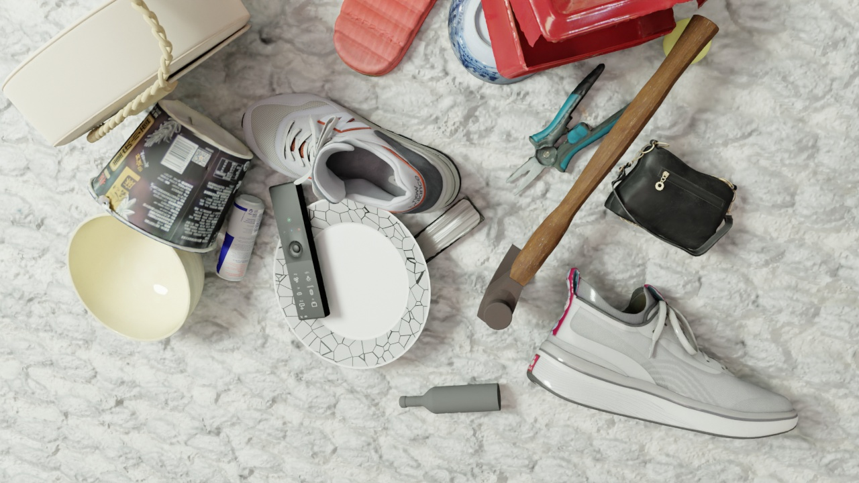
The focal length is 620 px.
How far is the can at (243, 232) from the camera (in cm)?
68.4
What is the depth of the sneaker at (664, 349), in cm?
60.4
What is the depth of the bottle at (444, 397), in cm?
68.5
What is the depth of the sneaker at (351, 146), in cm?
59.3
